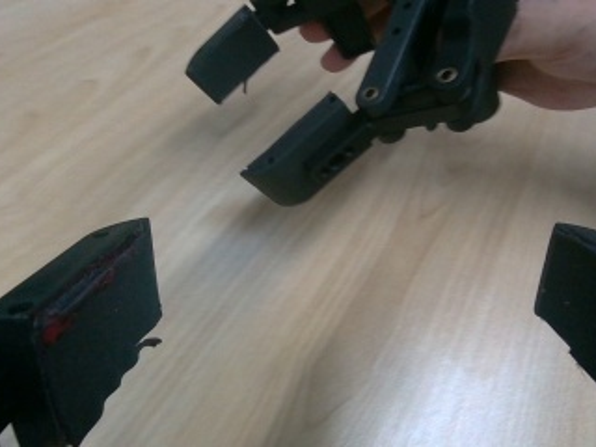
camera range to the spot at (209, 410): 0.158 metres
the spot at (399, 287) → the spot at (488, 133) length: 0.151 metres
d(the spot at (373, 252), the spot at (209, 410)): 0.108 metres
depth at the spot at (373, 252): 0.211 metres
